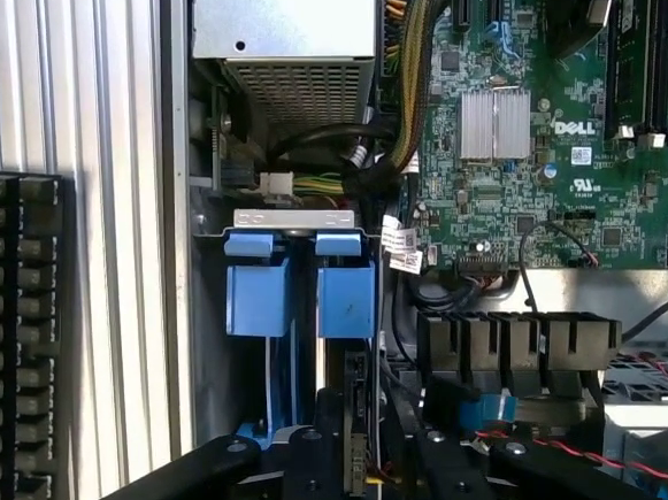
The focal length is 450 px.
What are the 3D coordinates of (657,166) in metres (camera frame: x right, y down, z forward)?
(0.214, -0.056, 0.301)

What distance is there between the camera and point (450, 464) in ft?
0.293

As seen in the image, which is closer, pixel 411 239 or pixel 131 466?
pixel 411 239

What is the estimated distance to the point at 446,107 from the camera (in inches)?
11.84

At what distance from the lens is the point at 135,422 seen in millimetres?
341

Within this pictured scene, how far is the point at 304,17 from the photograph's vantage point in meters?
0.155

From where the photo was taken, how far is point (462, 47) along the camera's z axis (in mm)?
299

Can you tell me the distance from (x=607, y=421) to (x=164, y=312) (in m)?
0.291

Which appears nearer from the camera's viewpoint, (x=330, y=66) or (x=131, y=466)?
(x=330, y=66)

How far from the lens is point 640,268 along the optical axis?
0.999 ft

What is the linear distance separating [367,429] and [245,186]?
111 millimetres

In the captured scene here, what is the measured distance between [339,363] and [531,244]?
7.43 inches

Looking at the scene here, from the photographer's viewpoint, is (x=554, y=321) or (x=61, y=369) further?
(x=61, y=369)

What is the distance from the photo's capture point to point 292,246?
0.182 meters

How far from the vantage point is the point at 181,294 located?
154mm

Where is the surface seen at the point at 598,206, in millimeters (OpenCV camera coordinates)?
(176, -29, 302)

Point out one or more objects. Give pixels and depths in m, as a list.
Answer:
- disk [356, 450]: 0.172 m

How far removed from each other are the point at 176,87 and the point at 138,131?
0.201 meters
